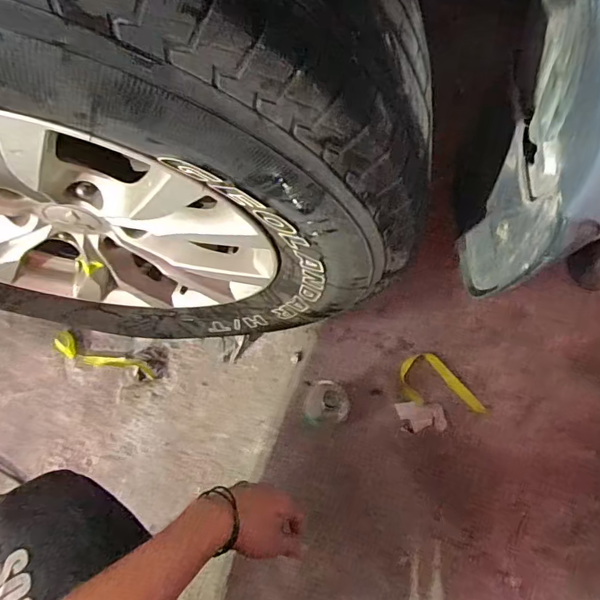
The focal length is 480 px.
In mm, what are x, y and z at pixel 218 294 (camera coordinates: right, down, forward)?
(-116, -8, 694)

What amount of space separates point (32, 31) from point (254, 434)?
0.698 metres

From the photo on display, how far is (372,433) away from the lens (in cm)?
82.6

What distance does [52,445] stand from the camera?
0.819m

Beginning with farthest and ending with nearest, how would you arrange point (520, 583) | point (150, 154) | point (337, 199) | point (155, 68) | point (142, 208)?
1. point (520, 583)
2. point (142, 208)
3. point (337, 199)
4. point (150, 154)
5. point (155, 68)

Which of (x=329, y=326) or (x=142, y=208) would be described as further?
(x=329, y=326)

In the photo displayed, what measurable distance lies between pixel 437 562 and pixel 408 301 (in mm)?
437

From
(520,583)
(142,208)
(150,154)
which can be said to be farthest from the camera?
(520,583)

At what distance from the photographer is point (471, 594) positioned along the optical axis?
2.504ft

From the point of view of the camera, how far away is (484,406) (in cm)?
86.2

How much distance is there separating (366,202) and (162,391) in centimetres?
60.3

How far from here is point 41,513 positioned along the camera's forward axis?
1.631 ft

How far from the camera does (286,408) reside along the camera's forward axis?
33.23 inches

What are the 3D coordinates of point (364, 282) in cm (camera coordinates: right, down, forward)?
(6.9, -1.9, 52.0)

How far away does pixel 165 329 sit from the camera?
0.798 meters

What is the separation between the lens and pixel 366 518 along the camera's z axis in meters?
0.786

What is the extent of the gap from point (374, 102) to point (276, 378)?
2.003 ft

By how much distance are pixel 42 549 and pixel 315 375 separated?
49.1cm

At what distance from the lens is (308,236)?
1.370 ft

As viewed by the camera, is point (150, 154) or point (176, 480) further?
point (176, 480)

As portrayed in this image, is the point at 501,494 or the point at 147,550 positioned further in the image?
the point at 501,494

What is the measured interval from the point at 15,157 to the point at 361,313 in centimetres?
63.8

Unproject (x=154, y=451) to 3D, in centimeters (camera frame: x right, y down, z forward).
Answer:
(-24.3, 25.4, 80.9)
